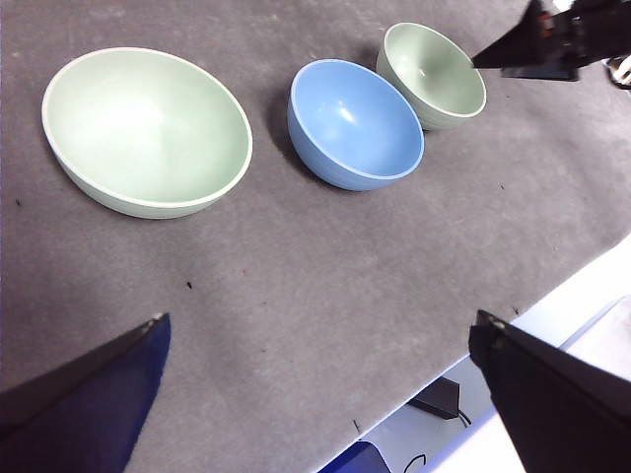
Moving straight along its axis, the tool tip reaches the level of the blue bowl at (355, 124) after 36.5 cm.
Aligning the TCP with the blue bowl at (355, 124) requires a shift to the right.
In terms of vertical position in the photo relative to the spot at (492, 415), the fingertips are further up.
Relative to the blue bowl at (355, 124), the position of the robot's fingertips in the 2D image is lower.
